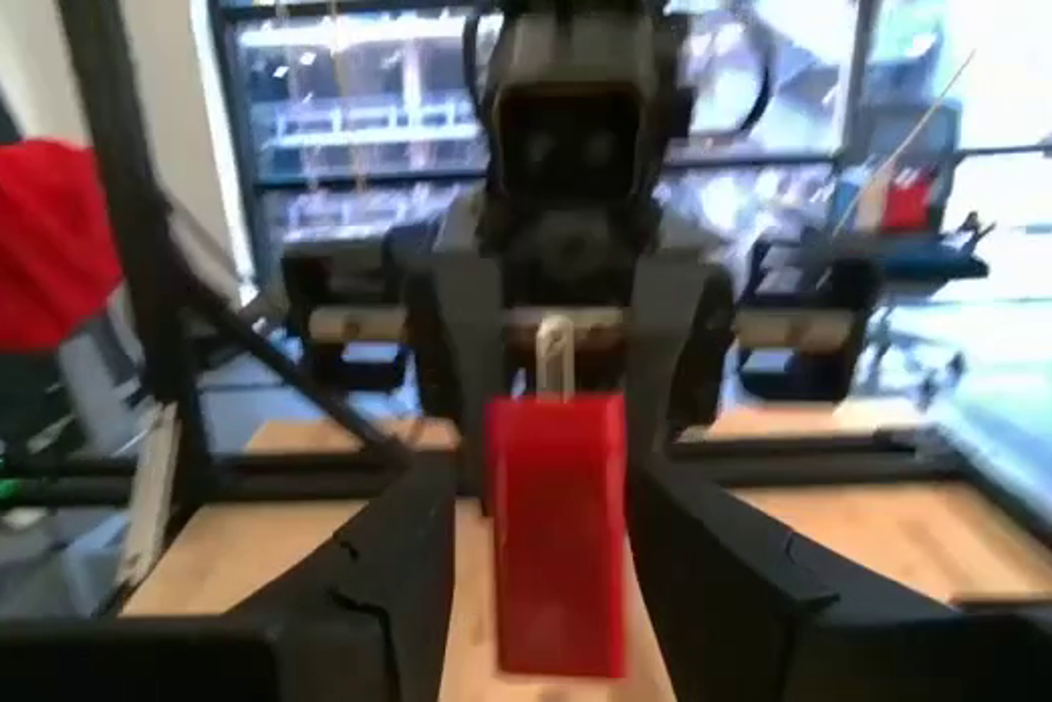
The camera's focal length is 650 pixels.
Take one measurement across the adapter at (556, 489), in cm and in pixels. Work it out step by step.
Actual span ≈ 8.0 cm
Opposite edges: (556, 315), (556, 676)
Span in the image = 676 - 315 = 361 px
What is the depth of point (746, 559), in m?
0.068
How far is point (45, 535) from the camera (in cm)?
164.3
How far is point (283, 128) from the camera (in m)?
3.279
